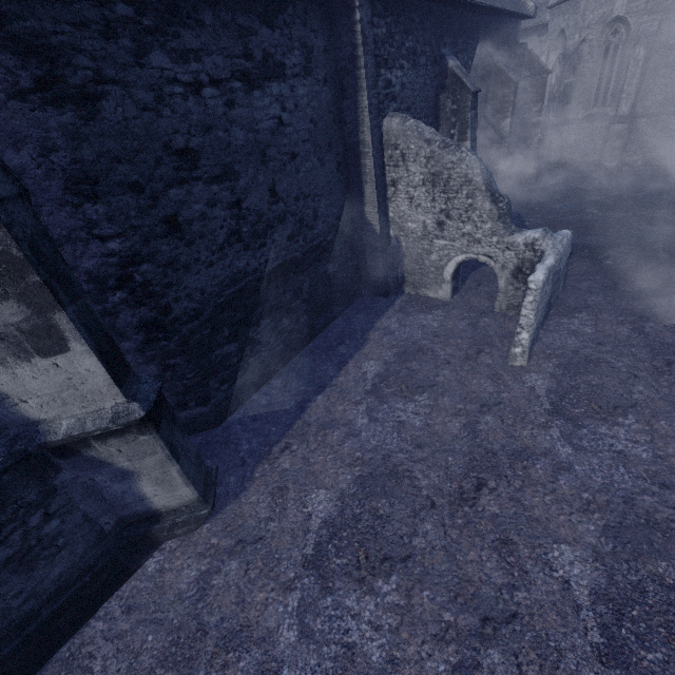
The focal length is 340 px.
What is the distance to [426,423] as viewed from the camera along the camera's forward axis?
6.20 meters

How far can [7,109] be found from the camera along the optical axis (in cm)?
387

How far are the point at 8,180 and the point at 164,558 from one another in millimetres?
5063

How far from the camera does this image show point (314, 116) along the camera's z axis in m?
7.33

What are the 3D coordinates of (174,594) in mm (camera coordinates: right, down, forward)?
(-2195, 3460, 4547)

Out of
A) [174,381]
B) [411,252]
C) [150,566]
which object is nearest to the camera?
[150,566]

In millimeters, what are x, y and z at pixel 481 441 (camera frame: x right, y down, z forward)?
(2433, 1755, 5703)

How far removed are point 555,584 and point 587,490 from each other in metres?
1.46

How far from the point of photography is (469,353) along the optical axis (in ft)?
24.9

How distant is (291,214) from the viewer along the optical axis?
7.40 m

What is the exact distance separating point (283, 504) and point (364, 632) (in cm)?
201

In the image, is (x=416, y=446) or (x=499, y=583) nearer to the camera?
(x=499, y=583)

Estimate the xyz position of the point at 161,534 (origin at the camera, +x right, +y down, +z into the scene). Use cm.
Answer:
(-262, 294, 504)

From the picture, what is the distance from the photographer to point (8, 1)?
11.6 ft

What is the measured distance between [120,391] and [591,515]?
622cm

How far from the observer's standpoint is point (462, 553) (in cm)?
439

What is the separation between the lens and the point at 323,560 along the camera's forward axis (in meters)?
4.59

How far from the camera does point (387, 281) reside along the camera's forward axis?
1020 cm

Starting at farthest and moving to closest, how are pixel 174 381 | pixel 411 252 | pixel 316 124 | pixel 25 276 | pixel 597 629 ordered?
pixel 411 252 > pixel 316 124 > pixel 174 381 > pixel 597 629 > pixel 25 276

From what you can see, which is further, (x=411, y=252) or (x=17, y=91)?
(x=411, y=252)

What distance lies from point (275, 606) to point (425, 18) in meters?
12.9

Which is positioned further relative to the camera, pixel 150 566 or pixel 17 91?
pixel 150 566

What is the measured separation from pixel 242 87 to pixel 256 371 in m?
5.38
